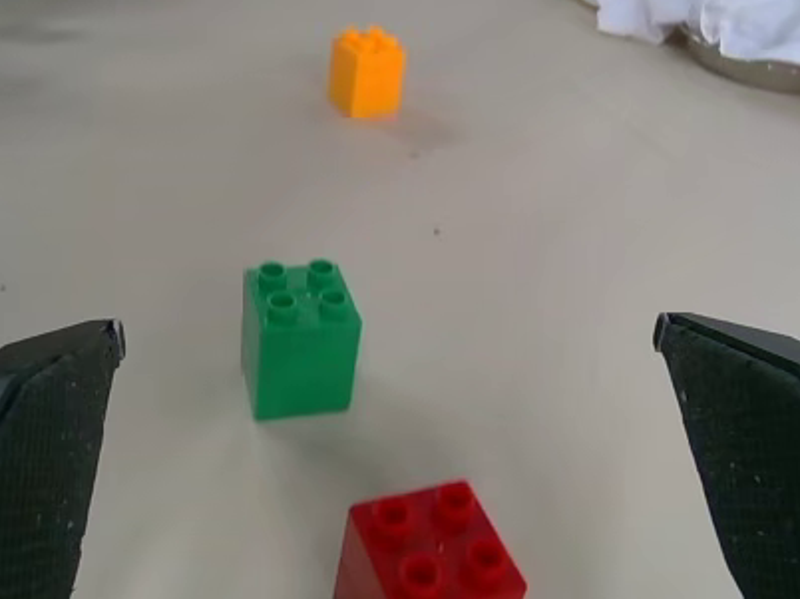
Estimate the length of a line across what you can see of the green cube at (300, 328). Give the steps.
Real size ~ 4.7 cm
Edge pixels: (296, 267), (306, 414)
Size in the image = sqrt((306 - 296)**2 + (414 - 267)**2) = 147 px
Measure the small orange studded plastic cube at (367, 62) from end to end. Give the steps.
Real size ~ 5.2 cm
Edge pixels: (363, 119), (371, 27)
Size in the image = sqrt((371 - 363)**2 + (119 - 27)**2) = 92 px
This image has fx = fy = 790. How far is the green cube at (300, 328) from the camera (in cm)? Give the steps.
Depth = focal length * real size / size in the image = 790 * 4.7 / 147 = 25.3 cm
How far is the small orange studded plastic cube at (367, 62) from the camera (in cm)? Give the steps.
Depth = focal length * real size / size in the image = 790 * 5.2 / 92 = 44.7 cm
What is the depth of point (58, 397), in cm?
8.2
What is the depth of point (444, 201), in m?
0.38
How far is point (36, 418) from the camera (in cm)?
7.6
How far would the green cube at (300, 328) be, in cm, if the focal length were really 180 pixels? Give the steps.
Depth = focal length * real size / size in the image = 180 * 4.7 / 147 = 5.8 cm
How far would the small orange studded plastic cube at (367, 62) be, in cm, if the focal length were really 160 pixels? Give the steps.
Depth = focal length * real size / size in the image = 160 * 5.2 / 92 = 9.0 cm
